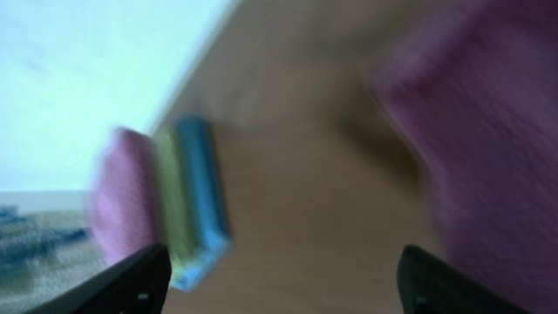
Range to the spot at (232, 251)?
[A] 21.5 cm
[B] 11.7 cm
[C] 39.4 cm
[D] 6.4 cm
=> A
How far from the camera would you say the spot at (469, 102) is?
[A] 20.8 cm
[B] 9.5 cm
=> B
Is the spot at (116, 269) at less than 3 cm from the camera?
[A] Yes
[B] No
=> B
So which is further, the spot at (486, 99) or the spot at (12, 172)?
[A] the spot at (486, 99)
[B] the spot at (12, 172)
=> B
